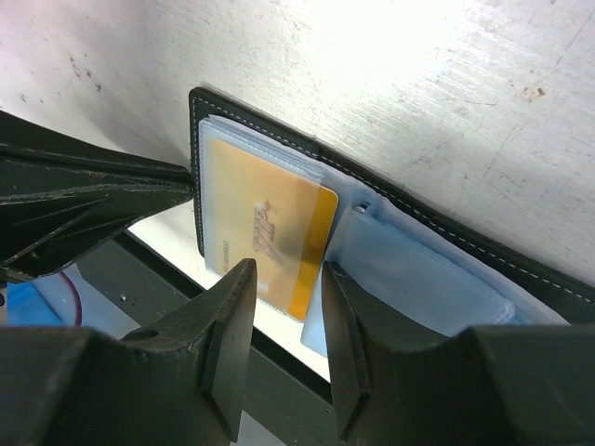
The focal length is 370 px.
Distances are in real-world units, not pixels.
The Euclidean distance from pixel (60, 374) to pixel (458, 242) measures 11 cm.
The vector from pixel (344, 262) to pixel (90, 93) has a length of 16 cm.
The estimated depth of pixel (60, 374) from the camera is 3 cm.
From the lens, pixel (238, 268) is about 13 cm away.
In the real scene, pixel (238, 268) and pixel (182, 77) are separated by 8 cm, point to point.
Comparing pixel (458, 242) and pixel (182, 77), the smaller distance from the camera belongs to pixel (458, 242).
